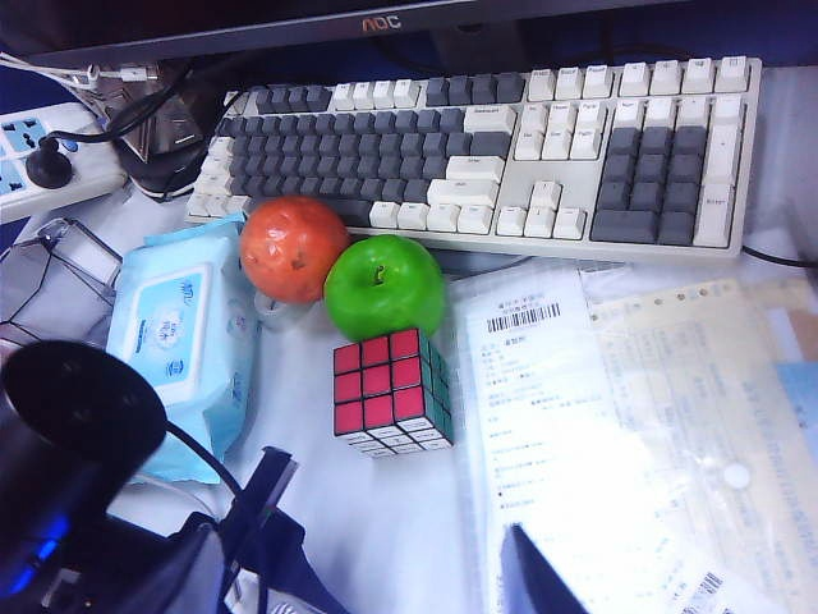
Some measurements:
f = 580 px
Measured at the fingertips, my distance to the monitor @ (384, 23) is 27.8 cm.
